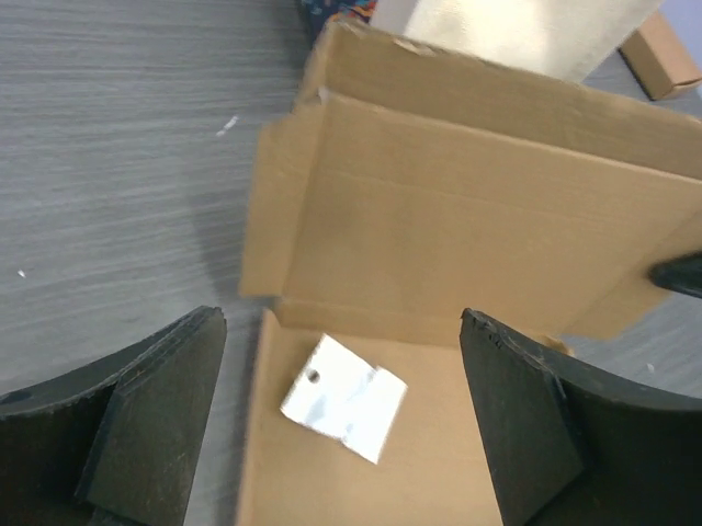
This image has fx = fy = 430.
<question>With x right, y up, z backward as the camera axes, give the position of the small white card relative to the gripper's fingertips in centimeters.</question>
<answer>[-0.1, -6.3, -11.2]</answer>
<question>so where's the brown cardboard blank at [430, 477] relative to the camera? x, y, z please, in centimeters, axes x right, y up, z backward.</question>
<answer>[5.1, -13.8, -27.9]</answer>
